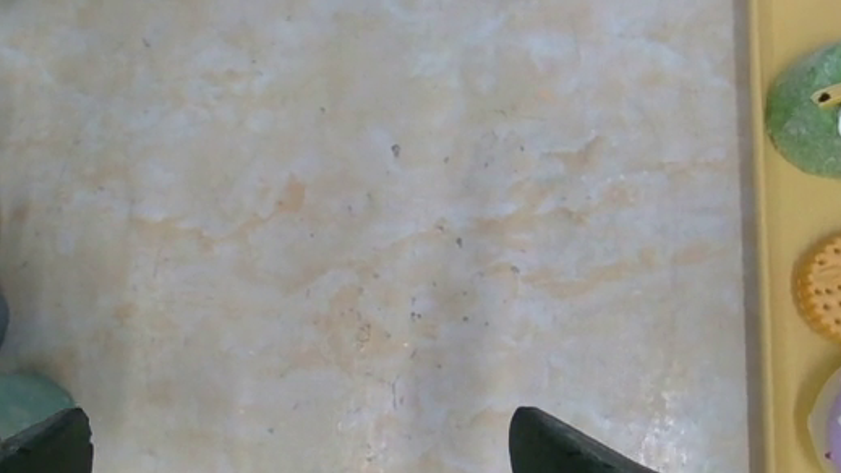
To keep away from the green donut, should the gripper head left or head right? left
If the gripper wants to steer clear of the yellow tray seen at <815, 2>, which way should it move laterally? left
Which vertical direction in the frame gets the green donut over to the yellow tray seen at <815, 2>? up
